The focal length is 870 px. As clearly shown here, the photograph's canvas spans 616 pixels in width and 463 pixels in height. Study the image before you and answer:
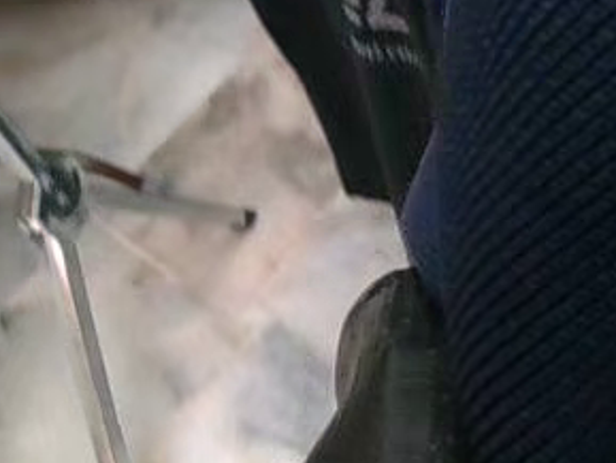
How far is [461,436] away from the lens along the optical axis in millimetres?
59

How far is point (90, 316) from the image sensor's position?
2.656ft

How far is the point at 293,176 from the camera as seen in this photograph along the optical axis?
1.140 meters

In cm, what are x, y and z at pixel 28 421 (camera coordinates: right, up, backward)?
(-30.3, -21.0, -100.0)

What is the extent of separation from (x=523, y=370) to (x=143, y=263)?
1078 millimetres

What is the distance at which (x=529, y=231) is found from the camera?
0.055 metres

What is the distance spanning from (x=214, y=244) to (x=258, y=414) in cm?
26.3

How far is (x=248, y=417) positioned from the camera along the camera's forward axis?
3.017 feet

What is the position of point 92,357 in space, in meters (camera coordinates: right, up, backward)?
(-0.188, -0.113, -0.802)

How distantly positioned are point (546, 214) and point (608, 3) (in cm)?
1.4

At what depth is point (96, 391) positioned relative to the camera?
2.626ft

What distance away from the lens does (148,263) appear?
1.110 m

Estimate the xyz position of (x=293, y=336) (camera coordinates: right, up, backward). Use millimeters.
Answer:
(-14, -116, -969)

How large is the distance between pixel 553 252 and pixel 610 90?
0.011 meters

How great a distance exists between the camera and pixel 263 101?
1.257 meters

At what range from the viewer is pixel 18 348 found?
1078 mm
